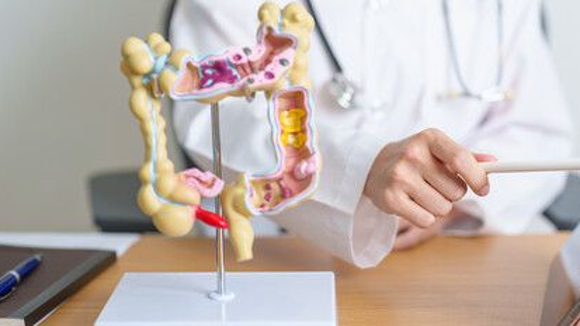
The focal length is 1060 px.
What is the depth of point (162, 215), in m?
0.787
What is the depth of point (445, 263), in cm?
101.9
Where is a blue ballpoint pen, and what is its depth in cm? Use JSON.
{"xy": [10, 280], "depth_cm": 90.1}
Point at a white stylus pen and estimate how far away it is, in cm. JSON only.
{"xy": [544, 165], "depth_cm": 82.4}
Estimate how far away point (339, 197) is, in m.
0.963
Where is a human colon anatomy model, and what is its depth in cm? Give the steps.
Location: (214, 87)
Opposite edges: (183, 233), (264, 3)
Span in pixels = sqrt((264 - 183)^2 + (233 - 3)^2) = 244 px
Actual span: about 18.4 cm
Depth = focal length * actual span / span in pixels = 1060 * 18.4 / 244 = 79.9 cm
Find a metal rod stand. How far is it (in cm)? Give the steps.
Location: (218, 207)
Opposite edges: (215, 104), (222, 300)
Span in pixels = sqrt((222 - 215)^2 + (300 - 104)^2) = 196 px
Actual span: about 15.8 cm
Depth = focal length * actual span / span in pixels = 1060 * 15.8 / 196 = 85.4 cm
